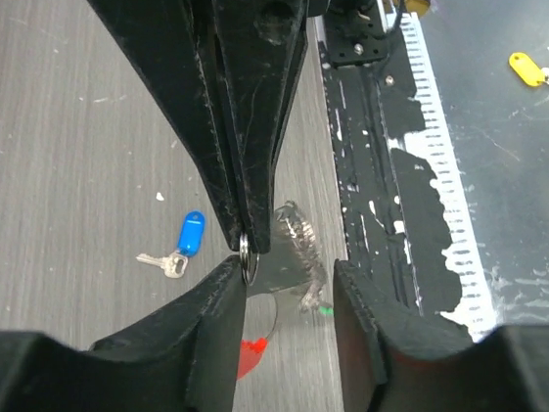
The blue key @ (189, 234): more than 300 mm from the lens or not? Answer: yes
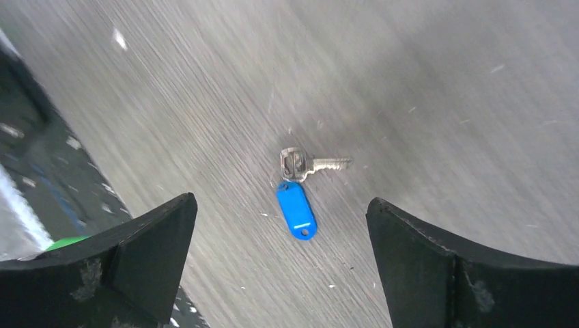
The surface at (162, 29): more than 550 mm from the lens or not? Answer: no
